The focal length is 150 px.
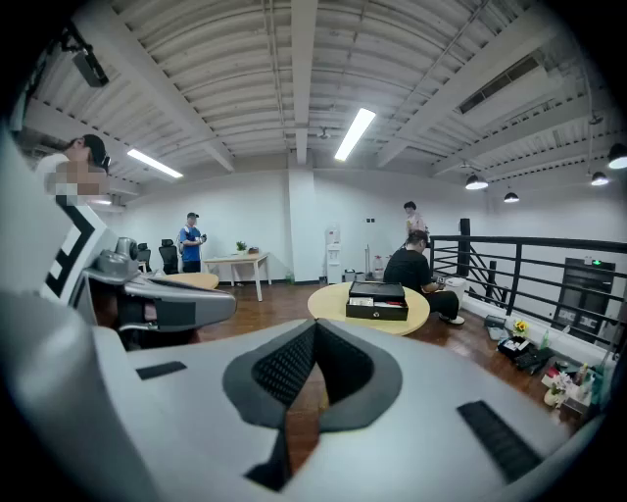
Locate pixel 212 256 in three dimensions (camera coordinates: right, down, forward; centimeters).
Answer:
(-242.1, 17.9, 310.0)

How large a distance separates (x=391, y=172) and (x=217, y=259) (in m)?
4.36

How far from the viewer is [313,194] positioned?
302.5 cm

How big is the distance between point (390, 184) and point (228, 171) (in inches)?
154.28

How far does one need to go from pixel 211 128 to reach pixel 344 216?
312.7 cm

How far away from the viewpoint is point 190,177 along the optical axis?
2.85m

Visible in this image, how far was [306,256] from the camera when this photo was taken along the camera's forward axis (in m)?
3.14

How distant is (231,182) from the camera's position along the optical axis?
3000 mm

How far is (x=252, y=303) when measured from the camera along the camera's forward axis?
2287 millimetres

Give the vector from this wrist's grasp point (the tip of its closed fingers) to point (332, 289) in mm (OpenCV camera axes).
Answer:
(118, 195, 769)

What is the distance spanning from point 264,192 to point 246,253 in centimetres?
140.7

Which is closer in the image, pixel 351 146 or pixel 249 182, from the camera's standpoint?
pixel 351 146

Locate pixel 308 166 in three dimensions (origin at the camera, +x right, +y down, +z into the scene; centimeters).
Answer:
(-13.4, -178.9, 295.5)

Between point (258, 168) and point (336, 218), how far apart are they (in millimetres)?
2133

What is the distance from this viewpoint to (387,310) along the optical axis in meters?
0.49

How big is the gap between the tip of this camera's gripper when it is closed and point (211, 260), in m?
2.85

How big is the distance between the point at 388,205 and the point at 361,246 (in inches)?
49.06

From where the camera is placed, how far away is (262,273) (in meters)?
3.24

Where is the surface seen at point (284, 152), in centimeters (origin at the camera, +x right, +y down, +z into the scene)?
(-67.4, -218.9, 298.0)

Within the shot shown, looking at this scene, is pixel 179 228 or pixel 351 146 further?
pixel 179 228

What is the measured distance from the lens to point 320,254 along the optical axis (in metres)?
3.30

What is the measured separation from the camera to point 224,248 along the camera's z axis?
3.12m

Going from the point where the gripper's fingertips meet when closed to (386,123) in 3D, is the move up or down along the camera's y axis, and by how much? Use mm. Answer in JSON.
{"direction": "up", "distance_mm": 2237}

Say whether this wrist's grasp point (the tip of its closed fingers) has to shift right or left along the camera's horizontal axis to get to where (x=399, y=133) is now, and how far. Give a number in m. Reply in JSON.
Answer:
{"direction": "right", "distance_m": 1.560}
